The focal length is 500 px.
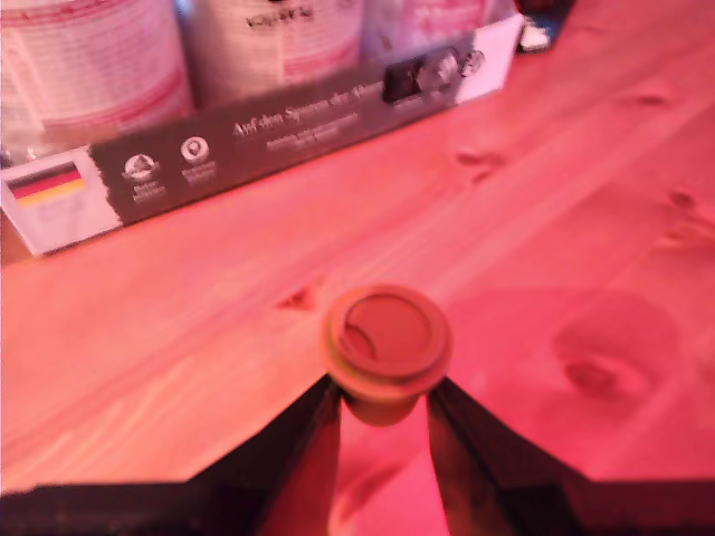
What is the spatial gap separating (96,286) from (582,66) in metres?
0.370

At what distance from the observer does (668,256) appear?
0.900 feet

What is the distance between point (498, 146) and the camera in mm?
322

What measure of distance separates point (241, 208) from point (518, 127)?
190 mm

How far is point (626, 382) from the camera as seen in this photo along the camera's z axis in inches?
8.89

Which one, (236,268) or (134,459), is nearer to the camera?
(134,459)

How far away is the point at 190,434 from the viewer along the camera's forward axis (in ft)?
0.644

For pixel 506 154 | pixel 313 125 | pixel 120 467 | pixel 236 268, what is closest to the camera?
pixel 120 467

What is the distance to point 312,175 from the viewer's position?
0.291 meters

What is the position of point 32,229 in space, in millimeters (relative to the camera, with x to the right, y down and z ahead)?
(-146, -19, 225)

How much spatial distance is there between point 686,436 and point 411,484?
0.393 ft

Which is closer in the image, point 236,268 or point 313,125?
point 236,268

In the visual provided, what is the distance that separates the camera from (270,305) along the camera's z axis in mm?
235

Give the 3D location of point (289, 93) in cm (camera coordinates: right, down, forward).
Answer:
(-3.5, -8.9, 25.1)

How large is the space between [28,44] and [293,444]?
0.579 feet

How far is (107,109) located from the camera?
0.686ft

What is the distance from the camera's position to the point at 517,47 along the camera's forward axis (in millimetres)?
386

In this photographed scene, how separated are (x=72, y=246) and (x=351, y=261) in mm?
136

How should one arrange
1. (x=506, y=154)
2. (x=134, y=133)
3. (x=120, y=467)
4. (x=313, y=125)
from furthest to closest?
(x=506, y=154) > (x=313, y=125) > (x=134, y=133) > (x=120, y=467)

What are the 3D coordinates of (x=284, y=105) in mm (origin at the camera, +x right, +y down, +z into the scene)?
(-39, -84, 255)

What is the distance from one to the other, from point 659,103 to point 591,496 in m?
0.395

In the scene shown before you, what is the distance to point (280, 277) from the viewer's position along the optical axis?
24.6cm

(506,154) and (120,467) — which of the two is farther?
(506,154)
